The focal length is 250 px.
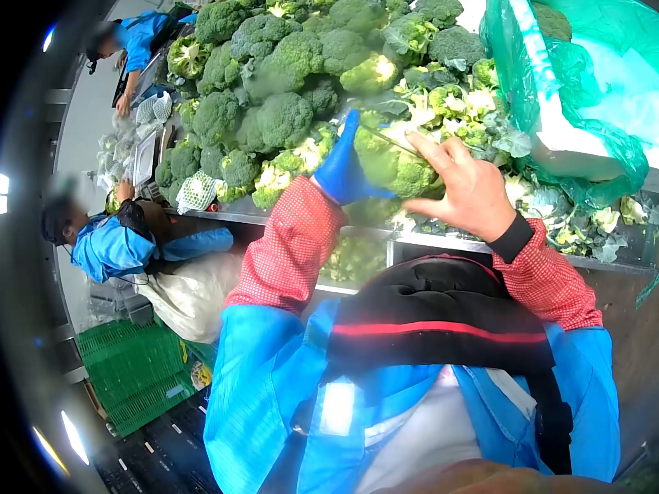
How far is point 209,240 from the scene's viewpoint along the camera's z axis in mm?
1095

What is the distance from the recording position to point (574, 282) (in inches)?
7.41

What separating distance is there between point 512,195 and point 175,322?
1358 millimetres

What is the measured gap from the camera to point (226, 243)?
1173 millimetres

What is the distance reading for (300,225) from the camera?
1.072 ft

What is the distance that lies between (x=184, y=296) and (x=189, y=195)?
22.12 inches

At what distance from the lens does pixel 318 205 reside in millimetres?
320

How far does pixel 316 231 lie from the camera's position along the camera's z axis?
328 millimetres

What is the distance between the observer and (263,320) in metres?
0.276

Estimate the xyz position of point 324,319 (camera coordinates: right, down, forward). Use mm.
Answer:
(-7, 79, 272)

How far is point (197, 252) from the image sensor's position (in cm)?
109.7

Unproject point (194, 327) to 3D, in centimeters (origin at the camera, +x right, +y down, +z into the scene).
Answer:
(-65.2, 36.6, 102.9)

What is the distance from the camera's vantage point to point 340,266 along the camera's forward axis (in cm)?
132.3

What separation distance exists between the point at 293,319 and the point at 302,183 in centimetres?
17.6

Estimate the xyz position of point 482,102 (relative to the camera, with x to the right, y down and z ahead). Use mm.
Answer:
(242, -246, 315)
